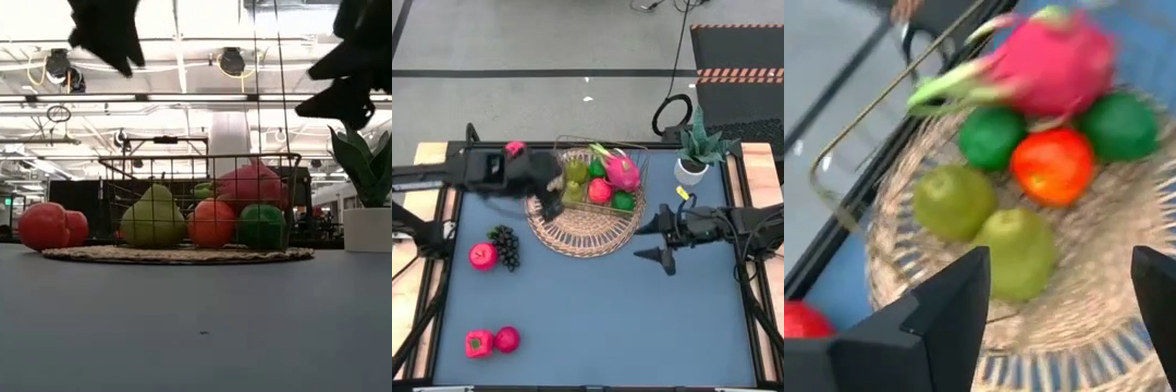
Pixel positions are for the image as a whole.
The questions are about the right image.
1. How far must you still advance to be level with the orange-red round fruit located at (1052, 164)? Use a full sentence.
The along-axis distance from the fingertips to the orange-red round fruit located at (1052, 164) works out to 0.211 m.
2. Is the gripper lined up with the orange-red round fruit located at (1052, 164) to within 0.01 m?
No
